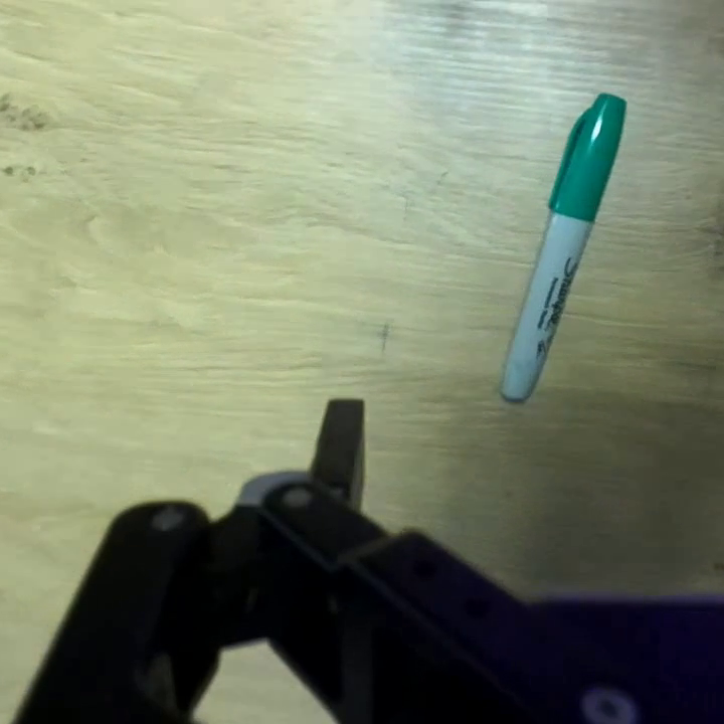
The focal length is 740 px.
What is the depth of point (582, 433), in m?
0.361
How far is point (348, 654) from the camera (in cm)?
9.9
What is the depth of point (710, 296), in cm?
33.4
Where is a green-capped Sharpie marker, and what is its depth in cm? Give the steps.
Pixel: (596, 132)
Endpoints: (508, 400), (609, 95)
Apparent size = √((609 - 508)² + (400 - 95)²) = 321 px
Real size ≈ 14.4 cm
Distance from the camera = focal length · real size / apparent size = 740 · 14.4 / 321 = 33.2 cm
